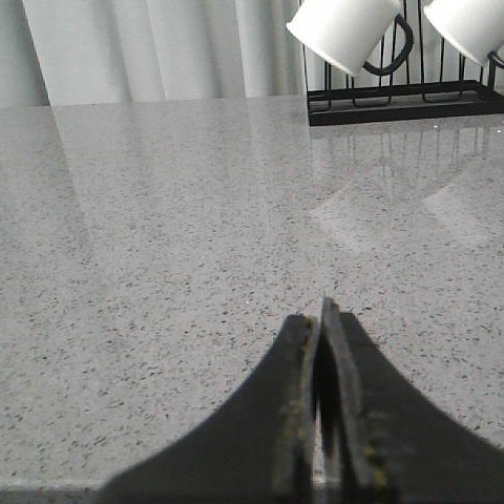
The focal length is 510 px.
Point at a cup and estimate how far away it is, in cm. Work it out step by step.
Position in the image: (342, 30)
Edge pixels: (297, 38), (413, 38)
Apparent size = 413 - 297 = 116 px
Real size: about 12.6 cm
Depth = focal length * real size / apparent size = 510 * 12.6 / 116 = 55.4 cm
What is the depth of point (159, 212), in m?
0.384
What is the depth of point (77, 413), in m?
0.206
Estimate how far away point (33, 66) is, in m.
0.734
